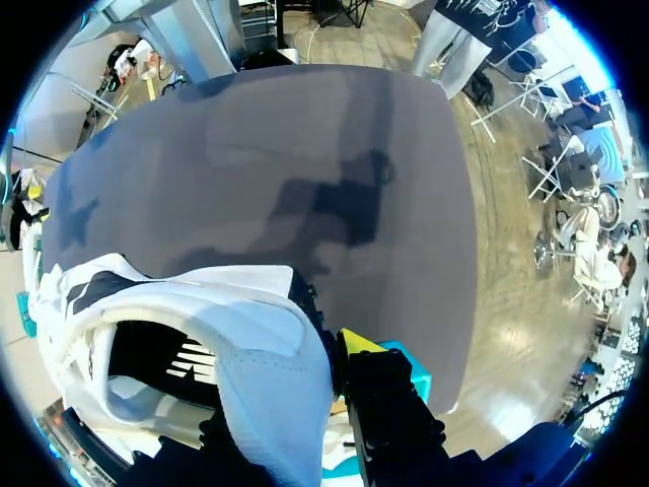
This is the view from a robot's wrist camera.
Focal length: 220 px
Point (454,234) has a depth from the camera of 412 mm.
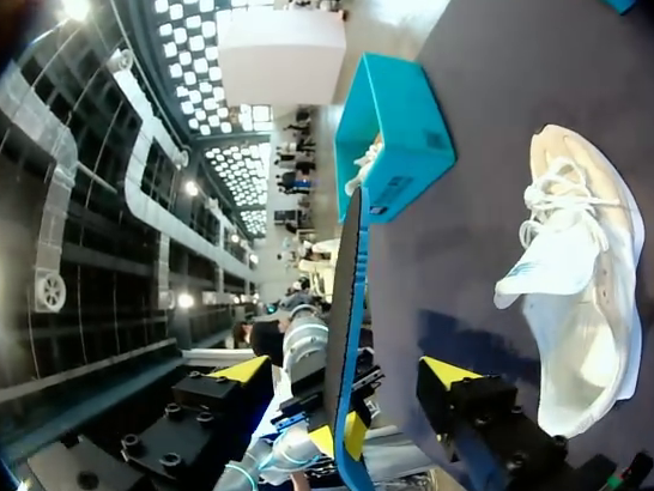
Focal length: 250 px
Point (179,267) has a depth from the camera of 6781 mm.
